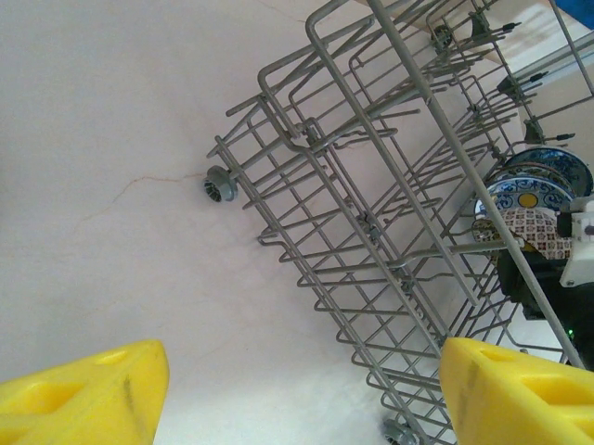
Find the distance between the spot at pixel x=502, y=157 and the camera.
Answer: Approximately 22.5 in.
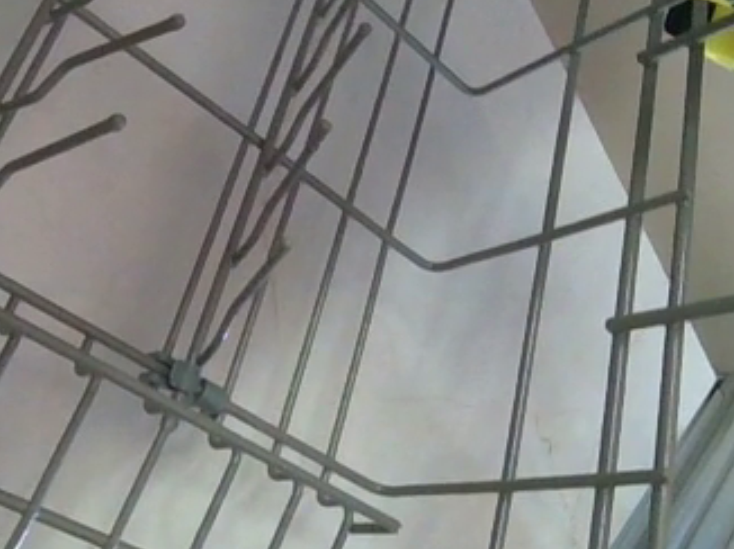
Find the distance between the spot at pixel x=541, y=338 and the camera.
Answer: Approximately 20.3 in.
